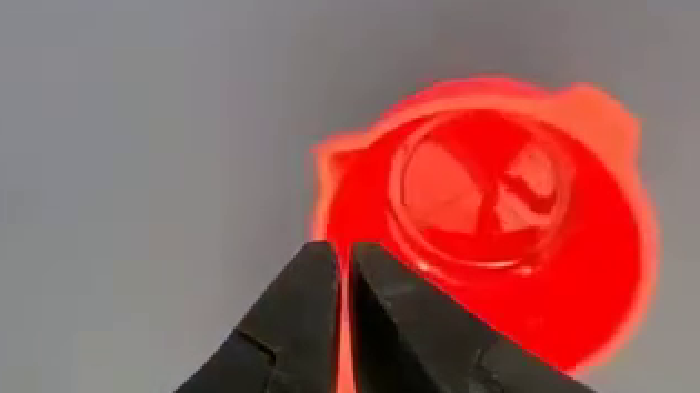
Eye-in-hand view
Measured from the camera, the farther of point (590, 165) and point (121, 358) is point (121, 358).
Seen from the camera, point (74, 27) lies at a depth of 9 inches.
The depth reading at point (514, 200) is 8 inches.
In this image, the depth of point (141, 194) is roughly 10 inches.
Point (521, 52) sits 8 inches from the camera.
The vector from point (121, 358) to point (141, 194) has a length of 3 inches.
